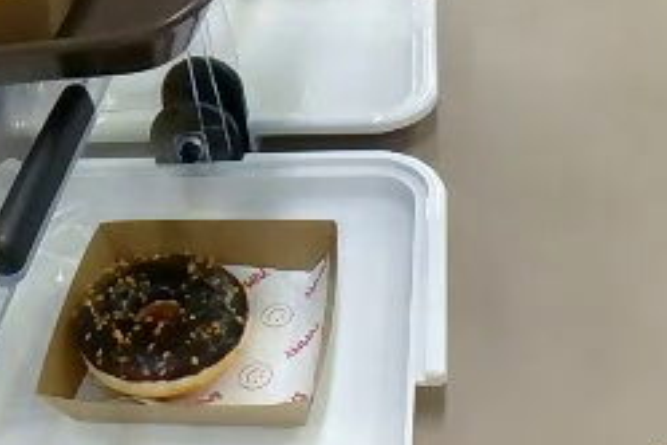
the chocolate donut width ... 91 mm
